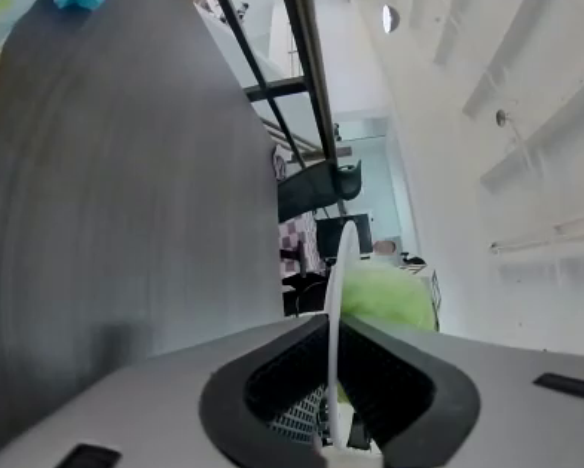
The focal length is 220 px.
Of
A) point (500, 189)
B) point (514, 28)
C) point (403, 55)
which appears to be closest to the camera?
point (514, 28)

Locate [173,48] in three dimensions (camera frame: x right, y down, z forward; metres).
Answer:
(-0.236, -0.328, 0.319)

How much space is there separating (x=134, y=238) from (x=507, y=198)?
13.034 feet

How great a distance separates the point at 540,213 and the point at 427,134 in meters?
2.50

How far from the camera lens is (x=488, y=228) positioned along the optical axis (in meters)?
2.90

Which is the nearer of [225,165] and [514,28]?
[225,165]

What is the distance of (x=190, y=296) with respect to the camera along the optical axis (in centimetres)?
37.6

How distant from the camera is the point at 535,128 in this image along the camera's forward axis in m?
1.53

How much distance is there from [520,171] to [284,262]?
3.28 metres

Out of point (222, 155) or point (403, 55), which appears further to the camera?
point (403, 55)

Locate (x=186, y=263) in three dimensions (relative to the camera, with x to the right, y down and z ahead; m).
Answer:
(-0.178, 0.052, 0.376)

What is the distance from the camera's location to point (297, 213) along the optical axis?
135.1 cm

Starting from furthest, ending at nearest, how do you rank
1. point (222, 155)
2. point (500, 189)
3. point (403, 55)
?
point (403, 55) > point (500, 189) > point (222, 155)

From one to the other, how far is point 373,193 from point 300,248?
3.59 meters

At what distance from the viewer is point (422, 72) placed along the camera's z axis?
3.32 m

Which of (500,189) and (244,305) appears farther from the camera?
(500,189)

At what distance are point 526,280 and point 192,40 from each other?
399.3 centimetres

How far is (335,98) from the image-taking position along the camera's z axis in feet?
14.15

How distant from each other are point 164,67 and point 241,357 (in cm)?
44.5

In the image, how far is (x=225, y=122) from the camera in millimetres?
532

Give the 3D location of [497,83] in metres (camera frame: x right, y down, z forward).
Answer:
(2.908, -2.147, 1.964)

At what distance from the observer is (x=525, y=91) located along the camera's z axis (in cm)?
152.3

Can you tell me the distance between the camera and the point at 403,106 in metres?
3.74
